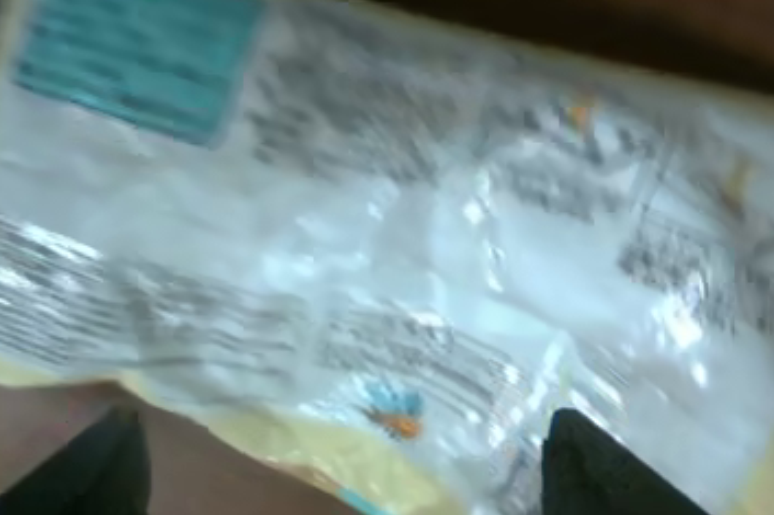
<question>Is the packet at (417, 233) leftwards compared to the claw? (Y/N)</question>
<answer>N.</answer>
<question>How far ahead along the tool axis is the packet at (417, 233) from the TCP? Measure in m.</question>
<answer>About 0.051m.</answer>
